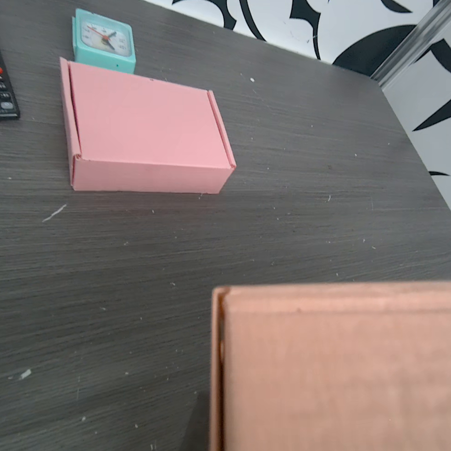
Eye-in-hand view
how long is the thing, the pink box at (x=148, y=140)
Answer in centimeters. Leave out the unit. 15.5
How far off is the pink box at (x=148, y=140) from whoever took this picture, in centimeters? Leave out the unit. 28.1
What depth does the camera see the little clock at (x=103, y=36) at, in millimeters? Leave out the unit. 332
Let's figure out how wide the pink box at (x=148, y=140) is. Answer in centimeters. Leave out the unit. 10.9
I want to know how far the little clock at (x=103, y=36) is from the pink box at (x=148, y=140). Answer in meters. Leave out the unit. 0.144
